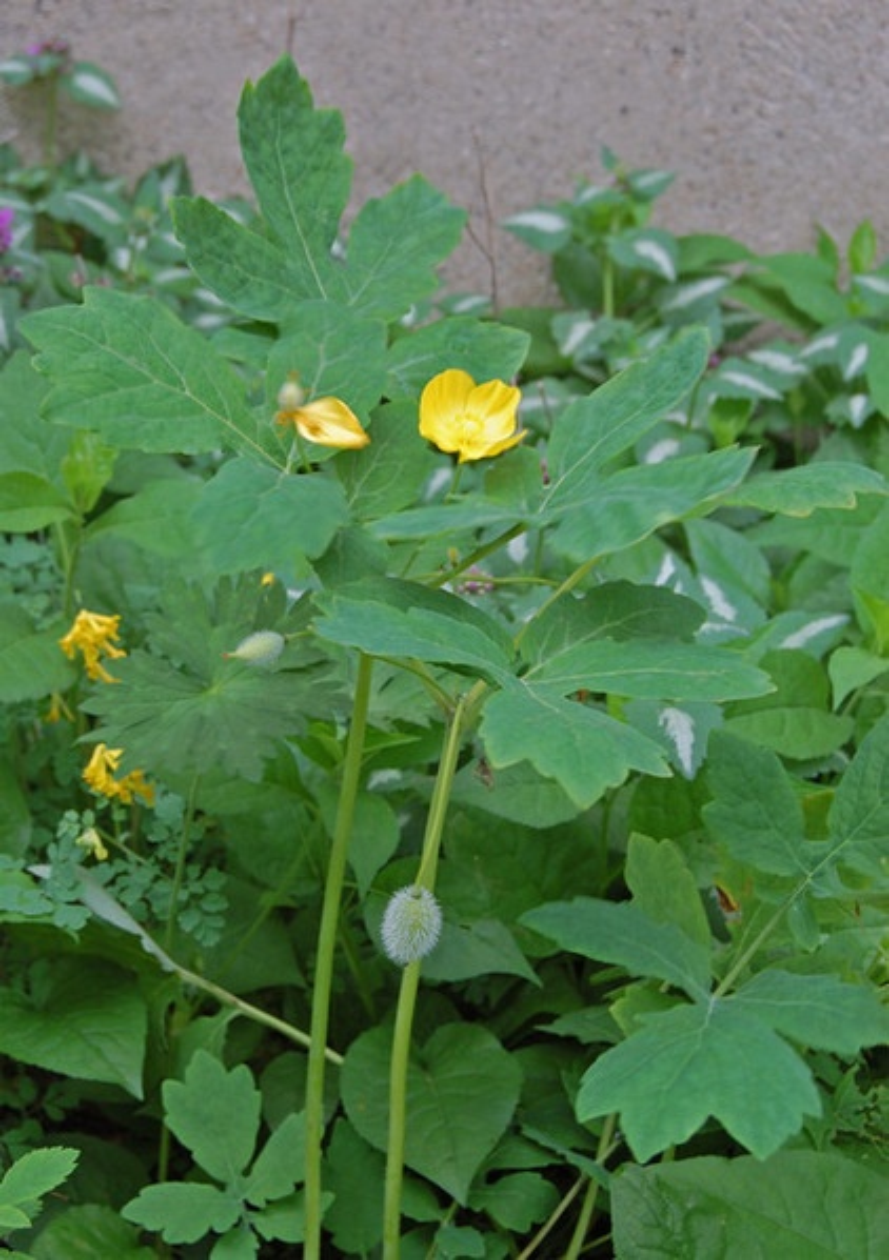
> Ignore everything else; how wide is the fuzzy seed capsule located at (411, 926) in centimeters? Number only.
1.5
